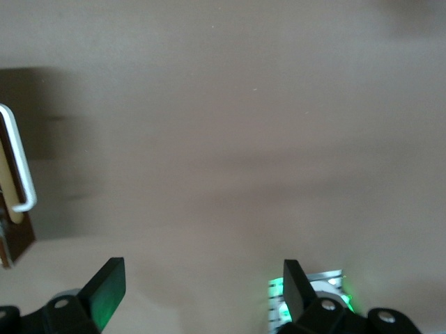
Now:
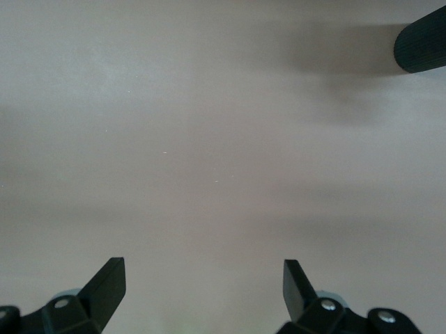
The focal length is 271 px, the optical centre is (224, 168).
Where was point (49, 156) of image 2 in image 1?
[131, 109]
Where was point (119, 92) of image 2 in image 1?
[201, 28]
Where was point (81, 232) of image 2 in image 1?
[174, 186]
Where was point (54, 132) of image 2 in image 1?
[134, 82]
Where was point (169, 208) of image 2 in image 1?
[261, 147]
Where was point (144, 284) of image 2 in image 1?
[241, 227]
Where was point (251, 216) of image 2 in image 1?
[340, 142]
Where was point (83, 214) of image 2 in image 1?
[173, 167]
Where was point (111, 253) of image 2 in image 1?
[206, 202]
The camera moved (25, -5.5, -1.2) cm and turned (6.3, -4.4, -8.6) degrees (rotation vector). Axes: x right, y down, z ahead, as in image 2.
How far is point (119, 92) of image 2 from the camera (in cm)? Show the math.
In image 1: (201, 28)
Lens distortion: small
Without the rotation = (201, 28) rotated by (-6.3, 4.4, 8.6) degrees = (240, 64)
Shift in x = 240 - 119 = 121 px
Pixels from centre = 240 - 224 = 16 px
Depth = (focal length * move right - pixels from centre * move ahead) / shift = (271 * 25 - 16 * (-1.2)) / 121 = (6775 - (-19.2)) / 121 = 6794.2 / 121 = 56.2 cm
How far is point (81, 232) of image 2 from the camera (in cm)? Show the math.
In image 1: (174, 186)
Lens distortion: small
Without the rotation = (174, 186) rotated by (-6.3, 4.4, 8.6) degrees = (190, 210)
Shift in x = 190 - 81 = 109 px
Pixels from centre = 190 - 224 = -34 px
Depth = (focal length * move right - pixels from centre * move ahead) / shift = (271 * 25 - (-34) * (-1.2)) / 109 = (6775 - 40.8) / 109 = 6734.2 / 109 = 61.8 cm
